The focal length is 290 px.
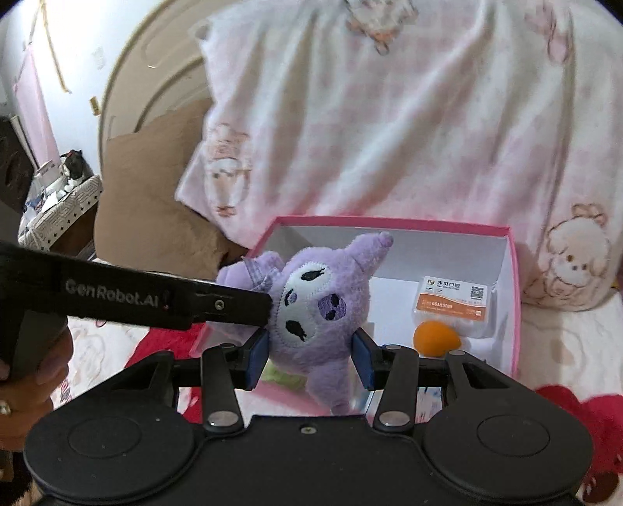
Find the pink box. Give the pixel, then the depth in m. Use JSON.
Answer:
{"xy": [514, 280], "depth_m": 0.209}

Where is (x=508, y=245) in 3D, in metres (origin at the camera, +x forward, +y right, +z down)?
(0.242, 0.203, -0.025)

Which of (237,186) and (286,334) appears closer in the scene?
(286,334)

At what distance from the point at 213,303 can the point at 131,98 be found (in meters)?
0.801

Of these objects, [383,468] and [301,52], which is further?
[301,52]

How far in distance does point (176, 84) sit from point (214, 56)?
0.260 meters

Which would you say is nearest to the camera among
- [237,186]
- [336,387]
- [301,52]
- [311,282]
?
[336,387]

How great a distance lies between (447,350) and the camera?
0.881 ft

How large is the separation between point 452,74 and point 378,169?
0.457ft

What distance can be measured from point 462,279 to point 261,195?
0.277m

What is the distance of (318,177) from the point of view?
343 mm

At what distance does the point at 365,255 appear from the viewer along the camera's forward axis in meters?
0.150

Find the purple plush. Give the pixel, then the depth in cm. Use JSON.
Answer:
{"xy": [319, 308], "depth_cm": 13.1}

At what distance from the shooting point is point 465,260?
0.293 metres

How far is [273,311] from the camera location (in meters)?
0.132

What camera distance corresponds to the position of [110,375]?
1.289 ft

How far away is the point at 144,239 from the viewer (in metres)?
0.536

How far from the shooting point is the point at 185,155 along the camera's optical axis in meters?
0.441

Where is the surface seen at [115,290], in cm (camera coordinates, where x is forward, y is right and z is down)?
(7.2, -5.6, 0.6)
